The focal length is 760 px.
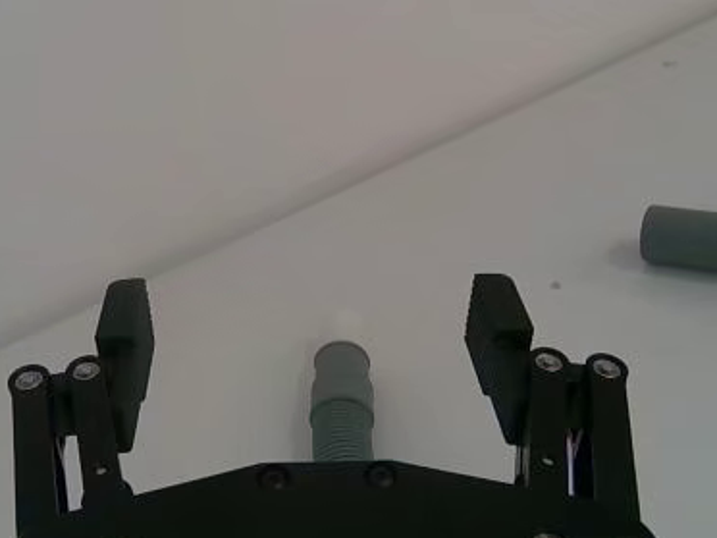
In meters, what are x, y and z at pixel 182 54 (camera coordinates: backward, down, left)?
(-0.370, -0.108, 0.089)

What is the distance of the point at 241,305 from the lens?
0.36m

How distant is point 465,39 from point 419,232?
16.2 centimetres

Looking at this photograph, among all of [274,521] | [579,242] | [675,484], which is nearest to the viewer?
[274,521]

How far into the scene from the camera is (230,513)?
102 millimetres

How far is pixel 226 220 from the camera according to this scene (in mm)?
435

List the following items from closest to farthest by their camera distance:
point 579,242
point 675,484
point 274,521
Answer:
point 274,521 < point 675,484 < point 579,242

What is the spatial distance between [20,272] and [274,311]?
0.13m

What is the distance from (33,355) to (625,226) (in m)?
0.30

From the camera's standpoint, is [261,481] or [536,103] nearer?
[261,481]

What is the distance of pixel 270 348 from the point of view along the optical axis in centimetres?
33.9

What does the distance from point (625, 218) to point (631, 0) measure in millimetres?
246

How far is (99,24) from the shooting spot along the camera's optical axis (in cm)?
33.5

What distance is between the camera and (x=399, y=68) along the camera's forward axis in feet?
1.54

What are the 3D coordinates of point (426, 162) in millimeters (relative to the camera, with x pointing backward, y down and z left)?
(-465, -65, -41)

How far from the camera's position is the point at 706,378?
1.029 feet

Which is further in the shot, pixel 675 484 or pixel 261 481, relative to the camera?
pixel 675 484

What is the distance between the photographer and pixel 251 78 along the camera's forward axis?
1.324 feet

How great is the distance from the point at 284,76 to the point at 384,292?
14.0cm

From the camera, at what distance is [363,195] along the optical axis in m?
0.44

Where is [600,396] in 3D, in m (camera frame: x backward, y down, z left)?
(-0.143, 0.023, -0.043)

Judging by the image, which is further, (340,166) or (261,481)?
(340,166)

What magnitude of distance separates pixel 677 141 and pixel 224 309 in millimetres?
294
